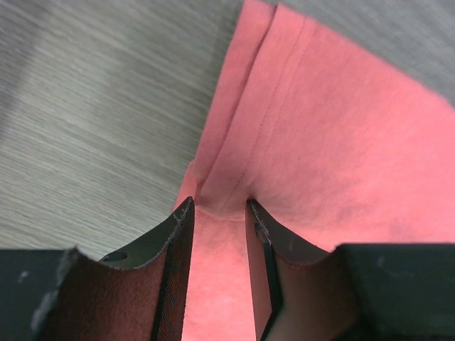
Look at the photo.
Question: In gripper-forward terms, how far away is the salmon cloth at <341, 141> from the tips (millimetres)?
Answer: 32 mm

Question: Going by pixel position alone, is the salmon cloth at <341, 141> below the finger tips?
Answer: no

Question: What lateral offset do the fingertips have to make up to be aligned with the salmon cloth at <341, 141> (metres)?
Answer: right 0.068 m

